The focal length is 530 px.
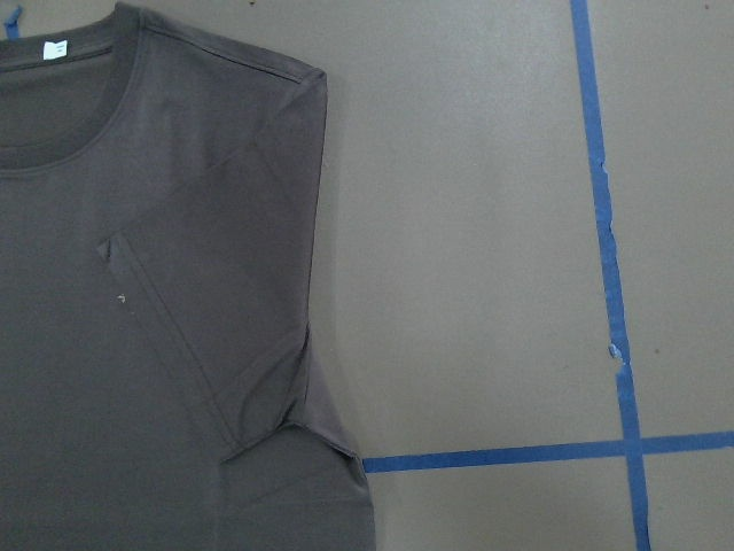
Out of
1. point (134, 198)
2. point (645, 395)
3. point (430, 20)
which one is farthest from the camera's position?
point (134, 198)

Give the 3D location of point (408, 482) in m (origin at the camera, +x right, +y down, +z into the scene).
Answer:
(0.026, 0.135, 0.343)

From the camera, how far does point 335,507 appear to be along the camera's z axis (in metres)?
0.35

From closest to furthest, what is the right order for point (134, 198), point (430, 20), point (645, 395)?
point (645, 395) < point (430, 20) < point (134, 198)

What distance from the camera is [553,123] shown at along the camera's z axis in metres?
0.34

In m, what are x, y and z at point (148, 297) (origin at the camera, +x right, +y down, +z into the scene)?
(-0.154, 0.017, 0.371)

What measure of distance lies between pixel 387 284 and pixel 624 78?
19.9 cm

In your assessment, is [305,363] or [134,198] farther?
[134,198]

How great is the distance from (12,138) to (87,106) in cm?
6.5

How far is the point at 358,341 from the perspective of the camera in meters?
0.35

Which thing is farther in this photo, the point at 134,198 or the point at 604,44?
the point at 134,198

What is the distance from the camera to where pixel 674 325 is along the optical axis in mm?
325

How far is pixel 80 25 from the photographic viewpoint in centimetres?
38.7

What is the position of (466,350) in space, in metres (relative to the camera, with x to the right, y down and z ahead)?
(0.063, 0.050, 0.341)

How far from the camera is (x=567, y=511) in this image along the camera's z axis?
32.9 cm

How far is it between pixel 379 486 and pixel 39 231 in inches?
11.87

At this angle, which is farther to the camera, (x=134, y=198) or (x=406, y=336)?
(x=134, y=198)

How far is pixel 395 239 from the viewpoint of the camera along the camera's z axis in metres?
0.35

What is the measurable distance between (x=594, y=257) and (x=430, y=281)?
0.10 metres

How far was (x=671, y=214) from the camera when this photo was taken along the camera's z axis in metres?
0.33

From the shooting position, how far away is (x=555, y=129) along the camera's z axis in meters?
0.34

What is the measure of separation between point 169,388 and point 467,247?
0.22 meters

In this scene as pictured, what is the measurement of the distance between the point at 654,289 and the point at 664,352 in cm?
3.9
